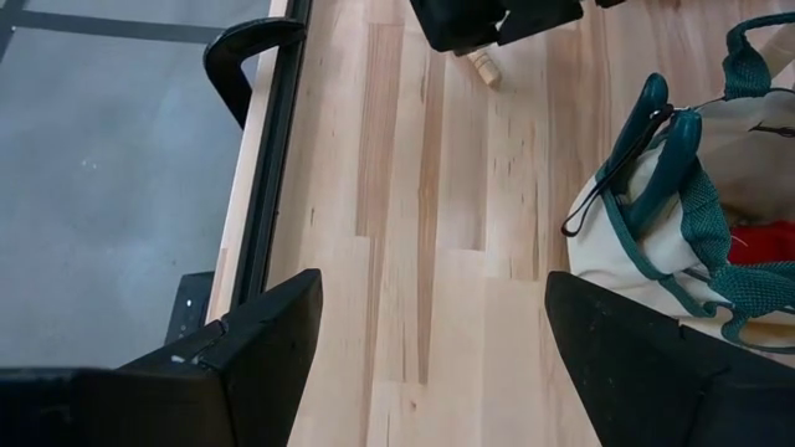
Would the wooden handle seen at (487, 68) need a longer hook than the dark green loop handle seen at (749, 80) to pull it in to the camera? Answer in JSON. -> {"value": "yes"}
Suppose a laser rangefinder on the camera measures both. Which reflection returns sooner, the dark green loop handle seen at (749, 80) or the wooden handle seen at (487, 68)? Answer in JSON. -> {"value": "the dark green loop handle"}
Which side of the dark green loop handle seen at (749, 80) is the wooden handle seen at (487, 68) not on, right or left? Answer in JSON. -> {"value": "right"}
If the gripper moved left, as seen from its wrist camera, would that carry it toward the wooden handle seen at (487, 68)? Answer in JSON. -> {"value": "no"}
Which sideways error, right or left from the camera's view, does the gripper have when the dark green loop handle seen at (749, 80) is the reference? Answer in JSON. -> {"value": "left"}
